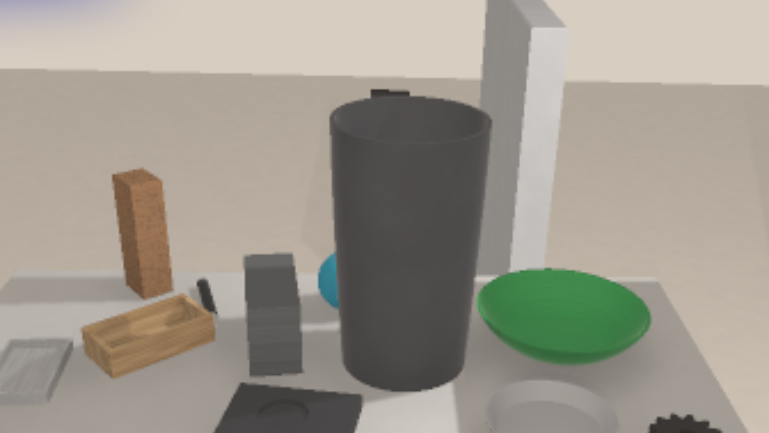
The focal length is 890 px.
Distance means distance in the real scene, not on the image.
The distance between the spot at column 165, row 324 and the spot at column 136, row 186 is 124 millimetres.
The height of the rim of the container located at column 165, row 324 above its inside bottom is 21 millimetres.
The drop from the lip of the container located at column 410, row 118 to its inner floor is 207 millimetres.
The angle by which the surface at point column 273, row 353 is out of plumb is 0°.
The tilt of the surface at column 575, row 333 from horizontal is 1°.
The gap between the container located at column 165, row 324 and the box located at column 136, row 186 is 53 millimetres.
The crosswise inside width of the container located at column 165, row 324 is 42 millimetres.
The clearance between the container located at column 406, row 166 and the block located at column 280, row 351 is 31 millimetres.
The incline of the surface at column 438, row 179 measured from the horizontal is 89°.
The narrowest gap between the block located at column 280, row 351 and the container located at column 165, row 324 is 28 millimetres.
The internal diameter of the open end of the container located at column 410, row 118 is 114 millimetres.
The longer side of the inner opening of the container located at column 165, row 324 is 87 millimetres.
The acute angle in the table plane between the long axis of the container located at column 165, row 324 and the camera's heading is 48°.
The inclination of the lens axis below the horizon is 23°.
